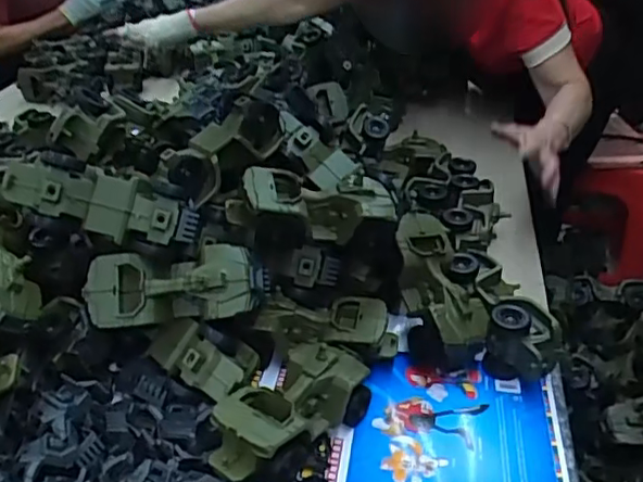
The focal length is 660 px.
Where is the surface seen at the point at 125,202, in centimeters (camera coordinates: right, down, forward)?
(-20.8, -4.1, 69.4)

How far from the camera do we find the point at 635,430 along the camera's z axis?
42.63 inches

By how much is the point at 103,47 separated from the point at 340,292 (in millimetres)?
1068

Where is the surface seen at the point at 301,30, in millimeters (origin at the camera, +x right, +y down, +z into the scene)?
(-42, -442, 1380)

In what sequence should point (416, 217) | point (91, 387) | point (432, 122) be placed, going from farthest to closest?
point (432, 122) > point (416, 217) > point (91, 387)

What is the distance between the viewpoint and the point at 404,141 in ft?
3.622

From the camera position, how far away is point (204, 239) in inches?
29.60

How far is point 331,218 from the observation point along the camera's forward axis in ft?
2.408

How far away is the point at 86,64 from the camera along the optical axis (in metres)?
1.461

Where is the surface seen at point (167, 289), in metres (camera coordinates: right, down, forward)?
(-0.160, 0.050, 0.683)

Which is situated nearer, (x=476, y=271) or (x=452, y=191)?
(x=476, y=271)

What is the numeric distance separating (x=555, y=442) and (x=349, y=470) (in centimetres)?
21.9

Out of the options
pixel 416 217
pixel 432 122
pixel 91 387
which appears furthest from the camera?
pixel 432 122

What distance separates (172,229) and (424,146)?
0.547 meters

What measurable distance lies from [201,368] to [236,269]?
0.110m

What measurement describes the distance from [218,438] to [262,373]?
0.144m

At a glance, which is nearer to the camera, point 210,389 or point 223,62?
point 210,389

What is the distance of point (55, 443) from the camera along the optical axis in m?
0.570

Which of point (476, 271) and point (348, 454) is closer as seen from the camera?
point (348, 454)

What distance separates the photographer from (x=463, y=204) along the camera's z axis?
93.4 cm

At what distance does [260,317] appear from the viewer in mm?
742

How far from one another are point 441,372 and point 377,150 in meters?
0.409

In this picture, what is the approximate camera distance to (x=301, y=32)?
4.510ft
